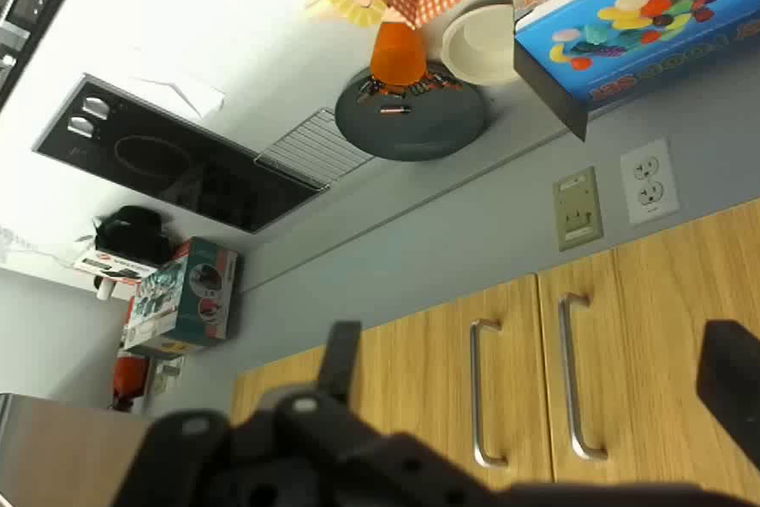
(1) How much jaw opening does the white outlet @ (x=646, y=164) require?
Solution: 6.5 centimetres
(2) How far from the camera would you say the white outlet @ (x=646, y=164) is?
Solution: 85.6 centimetres
